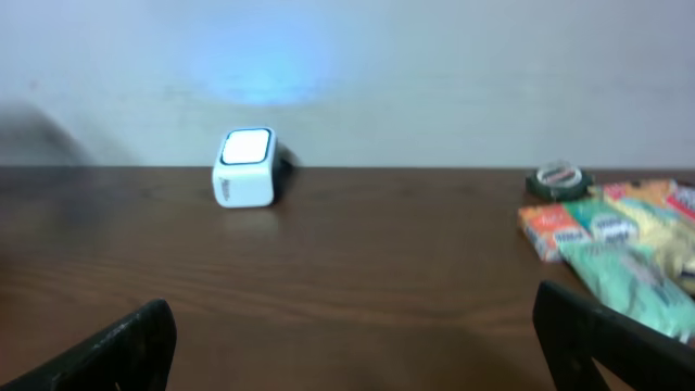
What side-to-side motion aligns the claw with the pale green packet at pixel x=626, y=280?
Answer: Right by 0.253 m.
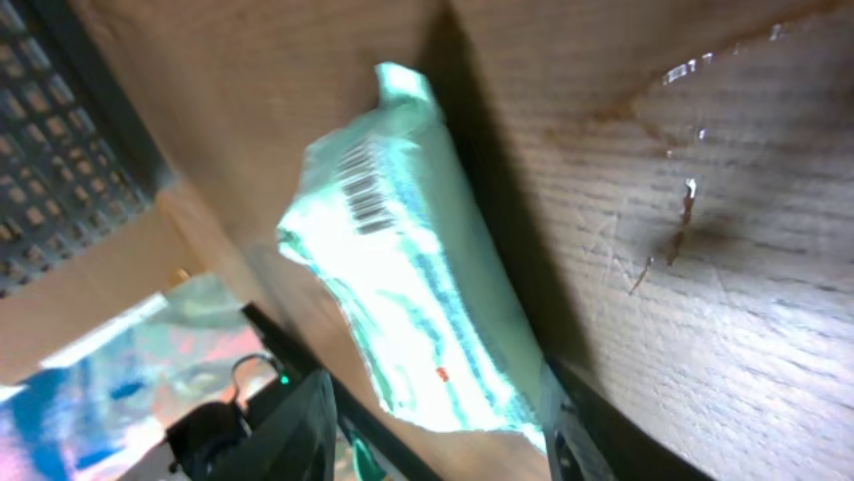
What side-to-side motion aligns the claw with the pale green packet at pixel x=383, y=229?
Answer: Left by 0.010 m.
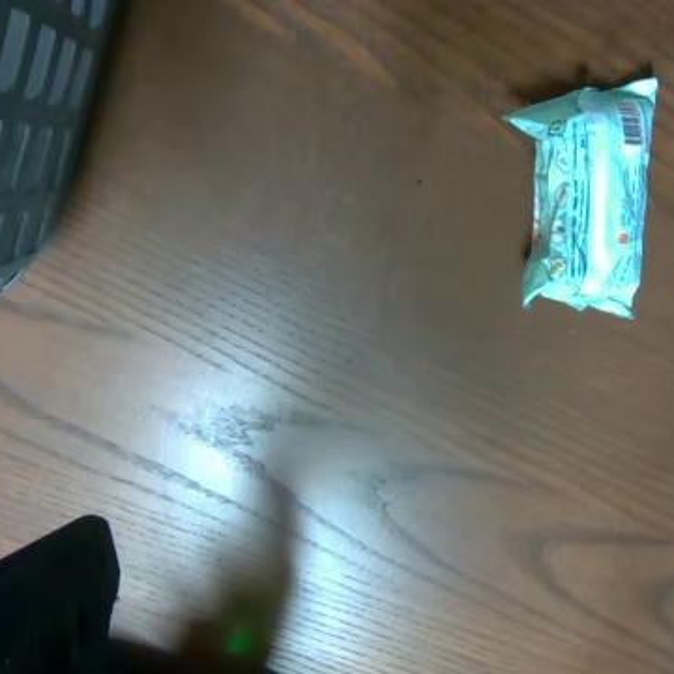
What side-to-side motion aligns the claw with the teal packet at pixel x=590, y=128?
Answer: Right by 0.091 m.
